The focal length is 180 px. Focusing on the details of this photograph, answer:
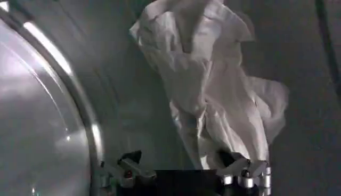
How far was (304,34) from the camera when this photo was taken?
0.269 meters

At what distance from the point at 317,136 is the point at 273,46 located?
15.4 cm

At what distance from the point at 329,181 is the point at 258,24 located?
0.262 meters

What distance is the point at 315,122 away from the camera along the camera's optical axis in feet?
0.867

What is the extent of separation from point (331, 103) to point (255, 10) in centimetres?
18.4

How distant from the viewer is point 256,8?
292 mm

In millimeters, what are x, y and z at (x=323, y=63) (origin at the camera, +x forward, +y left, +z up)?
(261, -230, 52)

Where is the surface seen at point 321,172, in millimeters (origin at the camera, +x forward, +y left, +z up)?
(262, -227, -112)

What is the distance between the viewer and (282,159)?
281 millimetres

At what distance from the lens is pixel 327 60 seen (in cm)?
25.9

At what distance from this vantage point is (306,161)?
0.881ft

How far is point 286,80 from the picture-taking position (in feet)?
0.910

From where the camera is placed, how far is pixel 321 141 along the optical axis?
26.2 centimetres

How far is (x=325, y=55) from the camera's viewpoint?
26.0 centimetres

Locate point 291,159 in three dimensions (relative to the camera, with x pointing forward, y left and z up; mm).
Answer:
(276, -194, -97)

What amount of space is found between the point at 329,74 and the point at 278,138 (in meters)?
0.118

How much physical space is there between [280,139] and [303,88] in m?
0.087

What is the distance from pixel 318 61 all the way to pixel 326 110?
2.92 inches
